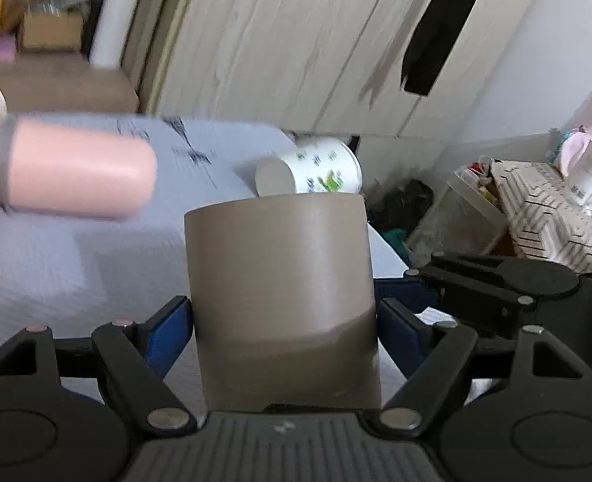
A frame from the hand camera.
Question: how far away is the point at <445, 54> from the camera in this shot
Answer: 75.1 cm

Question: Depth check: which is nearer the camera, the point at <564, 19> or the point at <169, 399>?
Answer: the point at <169, 399>

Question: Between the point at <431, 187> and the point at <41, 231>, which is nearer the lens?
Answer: the point at <41, 231>

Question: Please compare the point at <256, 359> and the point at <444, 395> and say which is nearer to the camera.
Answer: the point at <444, 395>

